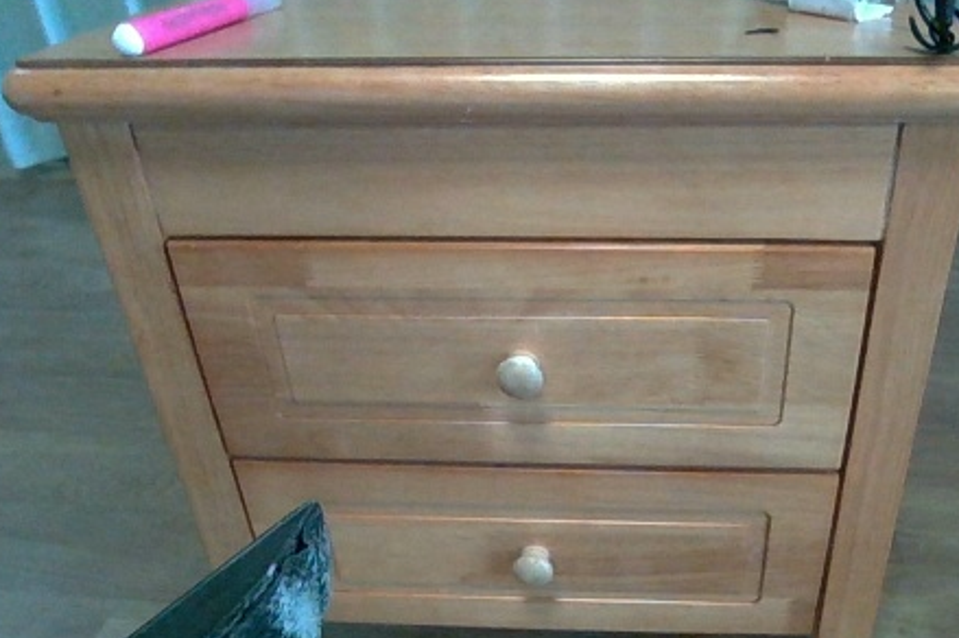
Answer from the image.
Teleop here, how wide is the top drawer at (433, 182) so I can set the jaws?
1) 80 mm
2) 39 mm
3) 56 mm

3)

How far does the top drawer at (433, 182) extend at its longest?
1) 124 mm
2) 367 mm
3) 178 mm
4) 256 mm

2)

